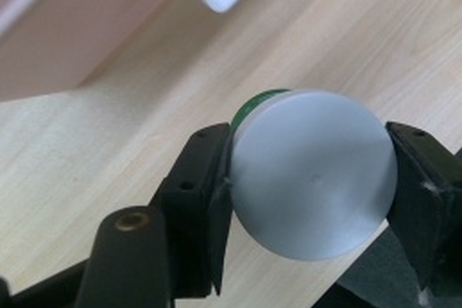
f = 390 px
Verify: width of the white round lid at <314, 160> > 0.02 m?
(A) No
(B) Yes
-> (B) Yes
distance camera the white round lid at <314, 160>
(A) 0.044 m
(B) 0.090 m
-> (B) 0.090 m
